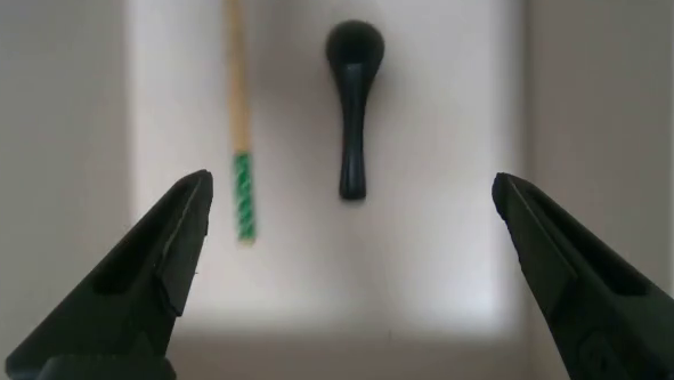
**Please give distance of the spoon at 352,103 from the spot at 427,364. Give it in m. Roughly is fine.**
0.23

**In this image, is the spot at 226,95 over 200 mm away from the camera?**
Yes

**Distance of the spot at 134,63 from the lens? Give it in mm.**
300

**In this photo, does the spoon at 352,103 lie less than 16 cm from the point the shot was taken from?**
No

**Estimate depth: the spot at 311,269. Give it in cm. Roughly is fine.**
32

